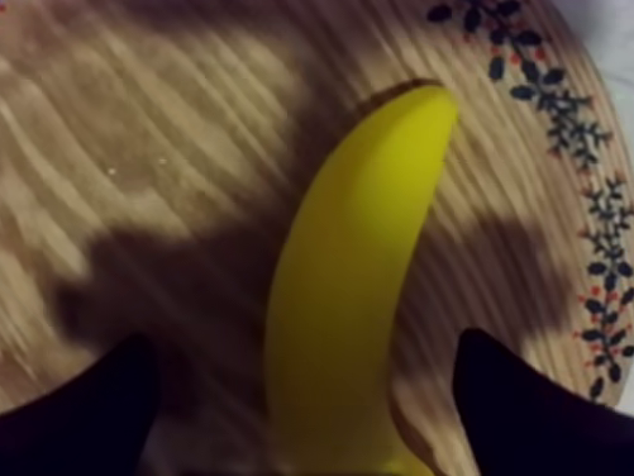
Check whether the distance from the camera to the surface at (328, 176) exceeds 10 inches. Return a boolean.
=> False
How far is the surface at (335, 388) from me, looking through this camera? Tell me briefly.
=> Estimated at 5 inches.
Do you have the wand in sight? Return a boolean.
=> False
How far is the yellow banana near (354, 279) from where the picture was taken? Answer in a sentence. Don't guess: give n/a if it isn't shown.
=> That's 4 inches.
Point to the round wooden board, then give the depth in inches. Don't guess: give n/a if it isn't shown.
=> (114, 165), 5 inches
